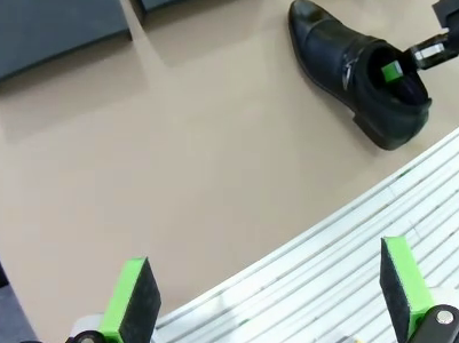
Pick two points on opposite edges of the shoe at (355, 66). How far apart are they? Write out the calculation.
Real size ≈ 10.4 cm
Edge pixels: (329, 93), (383, 40)
Size in the image = √((383 - 329)² + (93 - 40)²) = 76 px
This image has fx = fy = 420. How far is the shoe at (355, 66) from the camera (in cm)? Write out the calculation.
Distance = focal length × real size / size in the image = 420 × 10.4 / 76 = 57.5 cm
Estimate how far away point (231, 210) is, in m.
0.527
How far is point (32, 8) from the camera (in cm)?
47.6
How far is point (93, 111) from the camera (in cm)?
53.2
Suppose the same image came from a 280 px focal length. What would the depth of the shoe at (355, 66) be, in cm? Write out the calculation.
Distance = focal length × real size / size in the image = 280 × 10.4 / 76 = 38.3 cm
